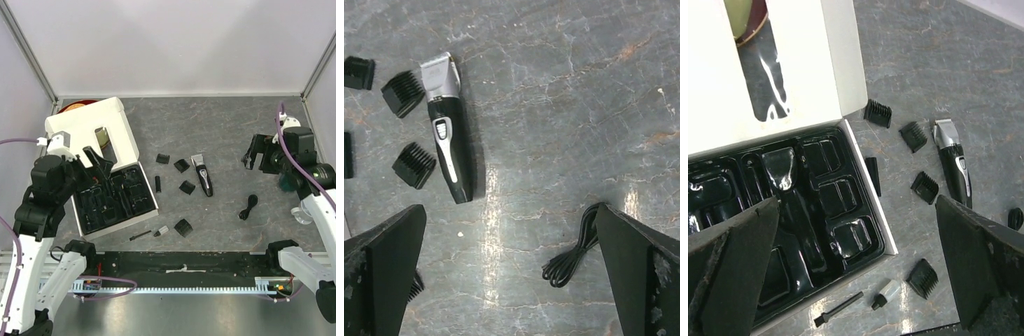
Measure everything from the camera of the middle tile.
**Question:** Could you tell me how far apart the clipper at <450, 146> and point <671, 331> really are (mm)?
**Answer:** 308

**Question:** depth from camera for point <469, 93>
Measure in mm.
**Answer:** 394

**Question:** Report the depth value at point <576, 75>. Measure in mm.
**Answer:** 357

